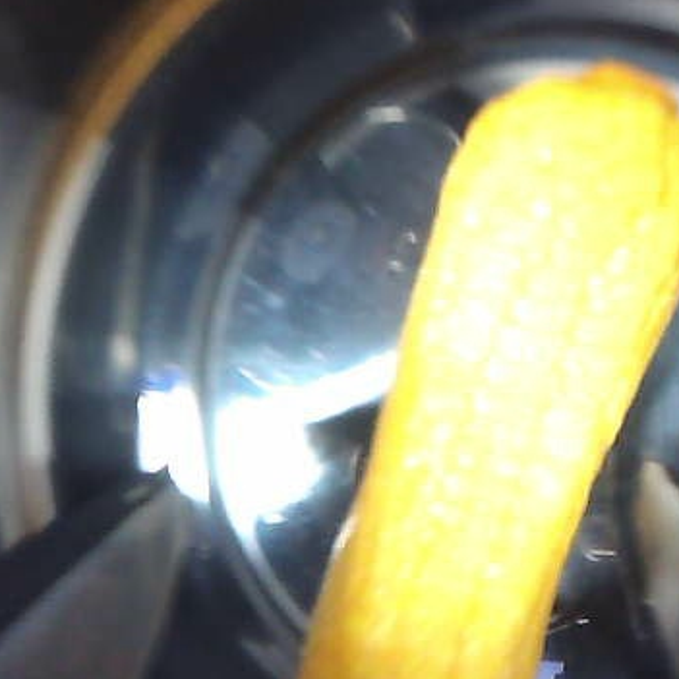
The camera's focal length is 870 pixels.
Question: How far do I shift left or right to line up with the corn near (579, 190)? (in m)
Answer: right by 0.020

